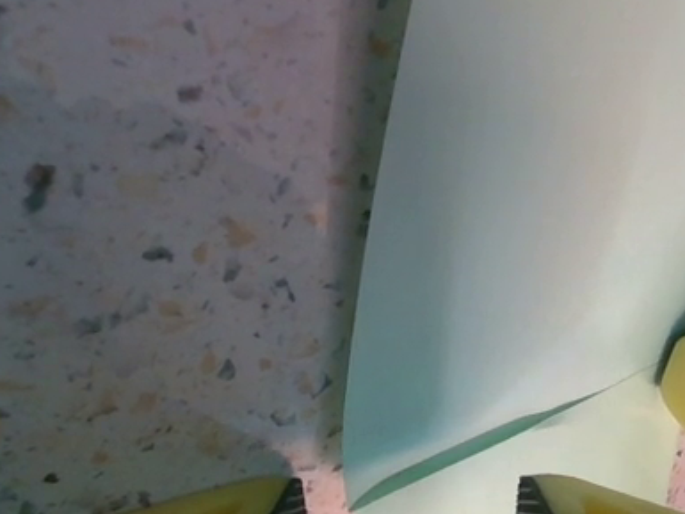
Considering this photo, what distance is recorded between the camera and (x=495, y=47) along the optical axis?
80 mm

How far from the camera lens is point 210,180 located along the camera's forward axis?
0.226ft

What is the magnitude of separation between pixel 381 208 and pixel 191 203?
23 mm

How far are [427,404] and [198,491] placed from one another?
34 mm

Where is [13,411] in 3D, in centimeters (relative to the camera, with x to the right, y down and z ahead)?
(-3.1, 1.5, 6.8)

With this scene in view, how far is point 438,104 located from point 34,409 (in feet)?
0.174

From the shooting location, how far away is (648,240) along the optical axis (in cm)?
11.3

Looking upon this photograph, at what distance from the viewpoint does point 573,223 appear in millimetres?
100

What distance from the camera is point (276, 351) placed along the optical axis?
82 mm

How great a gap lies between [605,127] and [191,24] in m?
0.061

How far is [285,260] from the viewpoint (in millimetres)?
78

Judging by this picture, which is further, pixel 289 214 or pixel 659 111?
pixel 659 111

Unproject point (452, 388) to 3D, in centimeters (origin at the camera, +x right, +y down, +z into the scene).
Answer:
(1.6, 1.9, 10.0)

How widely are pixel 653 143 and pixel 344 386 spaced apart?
60 mm

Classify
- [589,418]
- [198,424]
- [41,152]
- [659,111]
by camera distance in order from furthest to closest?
[589,418], [659,111], [198,424], [41,152]

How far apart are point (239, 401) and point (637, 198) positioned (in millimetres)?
69

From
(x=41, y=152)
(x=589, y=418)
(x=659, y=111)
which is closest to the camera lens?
(x=41, y=152)

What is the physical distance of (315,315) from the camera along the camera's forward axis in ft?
0.272

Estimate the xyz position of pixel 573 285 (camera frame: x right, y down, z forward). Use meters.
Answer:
(0.036, 0.004, 0.107)

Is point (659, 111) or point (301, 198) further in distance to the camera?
point (659, 111)

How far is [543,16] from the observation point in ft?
0.267

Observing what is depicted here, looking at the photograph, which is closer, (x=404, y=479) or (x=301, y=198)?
(x=301, y=198)

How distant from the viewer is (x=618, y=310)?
0.117 m
